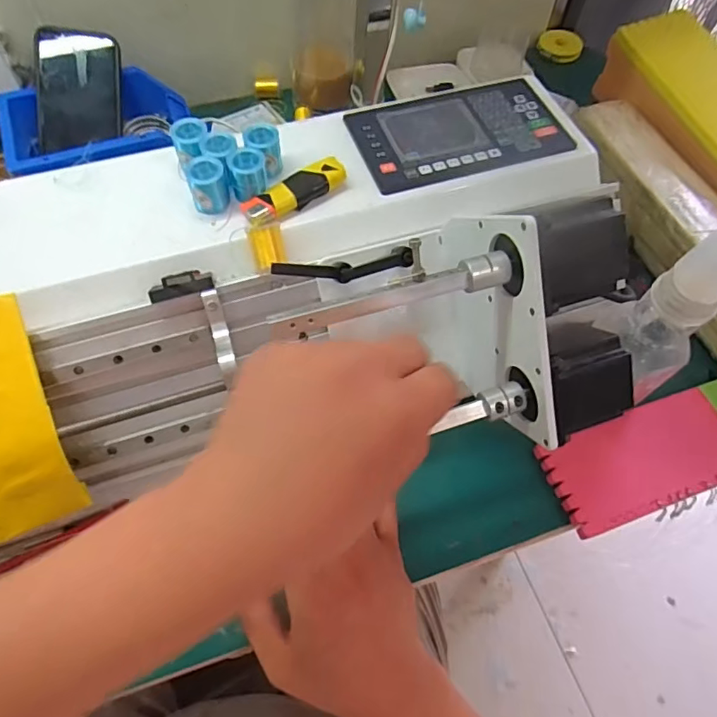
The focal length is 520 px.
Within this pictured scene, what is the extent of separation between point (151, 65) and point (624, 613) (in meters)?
1.15

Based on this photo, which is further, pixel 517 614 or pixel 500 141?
pixel 517 614

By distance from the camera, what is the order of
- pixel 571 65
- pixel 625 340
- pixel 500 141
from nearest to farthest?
pixel 625 340, pixel 500 141, pixel 571 65

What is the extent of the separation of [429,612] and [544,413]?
12.91 inches

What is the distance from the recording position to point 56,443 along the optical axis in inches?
12.37

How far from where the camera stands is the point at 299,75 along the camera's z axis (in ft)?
1.92

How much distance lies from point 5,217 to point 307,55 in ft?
1.20

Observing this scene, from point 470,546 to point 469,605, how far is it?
2.330ft

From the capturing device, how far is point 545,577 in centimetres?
101.4

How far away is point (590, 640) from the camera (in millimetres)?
958

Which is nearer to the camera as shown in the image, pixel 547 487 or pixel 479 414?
pixel 479 414

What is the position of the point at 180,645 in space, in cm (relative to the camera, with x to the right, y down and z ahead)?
(-6.9, 11.1, 20.1)

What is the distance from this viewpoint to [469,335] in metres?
0.39

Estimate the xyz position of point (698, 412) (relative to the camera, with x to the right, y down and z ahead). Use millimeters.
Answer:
(285, 45, 439)

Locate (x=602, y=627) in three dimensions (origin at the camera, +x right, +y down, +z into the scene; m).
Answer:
(0.450, 0.497, 0.966)

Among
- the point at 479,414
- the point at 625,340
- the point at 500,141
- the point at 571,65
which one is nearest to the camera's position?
the point at 479,414

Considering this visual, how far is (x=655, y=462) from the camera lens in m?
0.42

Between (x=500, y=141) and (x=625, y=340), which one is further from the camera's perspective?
(x=500, y=141)

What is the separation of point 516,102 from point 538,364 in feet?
0.86

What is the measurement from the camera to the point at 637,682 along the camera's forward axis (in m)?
0.92

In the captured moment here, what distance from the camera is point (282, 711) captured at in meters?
0.47

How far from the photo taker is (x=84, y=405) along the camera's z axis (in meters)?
0.34

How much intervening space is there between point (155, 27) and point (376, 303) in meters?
0.47
